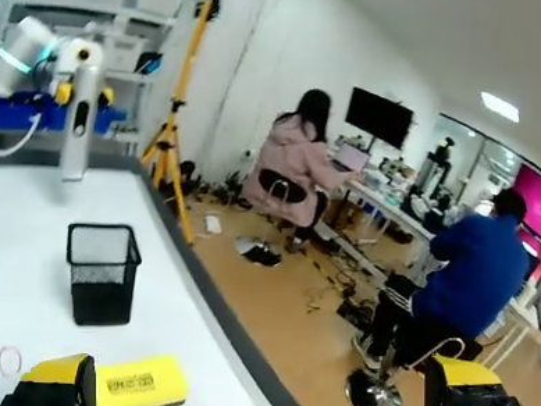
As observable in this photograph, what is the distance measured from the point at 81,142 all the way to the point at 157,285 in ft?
0.822

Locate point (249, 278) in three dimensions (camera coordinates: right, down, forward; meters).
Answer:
(-0.133, 0.485, 1.837)

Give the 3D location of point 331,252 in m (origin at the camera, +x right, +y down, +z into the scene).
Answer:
(0.569, 0.450, 2.649)

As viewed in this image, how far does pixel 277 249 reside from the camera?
7.609 feet

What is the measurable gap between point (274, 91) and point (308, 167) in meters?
1.585

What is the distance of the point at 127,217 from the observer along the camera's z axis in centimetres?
50.3

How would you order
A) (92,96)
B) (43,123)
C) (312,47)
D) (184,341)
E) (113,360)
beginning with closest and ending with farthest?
1. (113,360)
2. (184,341)
3. (92,96)
4. (43,123)
5. (312,47)

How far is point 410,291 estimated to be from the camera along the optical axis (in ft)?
4.199

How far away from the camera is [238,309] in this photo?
1533 millimetres

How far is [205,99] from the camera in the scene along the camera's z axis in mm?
2563

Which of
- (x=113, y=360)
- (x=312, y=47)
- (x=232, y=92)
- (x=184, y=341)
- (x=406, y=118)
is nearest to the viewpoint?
(x=113, y=360)

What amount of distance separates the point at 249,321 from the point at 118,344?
130.9 cm

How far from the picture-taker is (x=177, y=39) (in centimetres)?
211.3

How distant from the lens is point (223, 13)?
7.365 feet

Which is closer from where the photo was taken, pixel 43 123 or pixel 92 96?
pixel 92 96

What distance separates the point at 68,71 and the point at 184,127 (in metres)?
2.286

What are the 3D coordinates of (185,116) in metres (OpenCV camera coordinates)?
(-0.763, -0.807, 2.526)

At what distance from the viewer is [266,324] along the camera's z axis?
59.02 inches

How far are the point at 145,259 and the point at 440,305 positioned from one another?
111.1cm

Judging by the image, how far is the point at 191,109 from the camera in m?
2.530

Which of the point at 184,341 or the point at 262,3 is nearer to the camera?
the point at 184,341

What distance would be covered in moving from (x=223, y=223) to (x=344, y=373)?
1.508 m
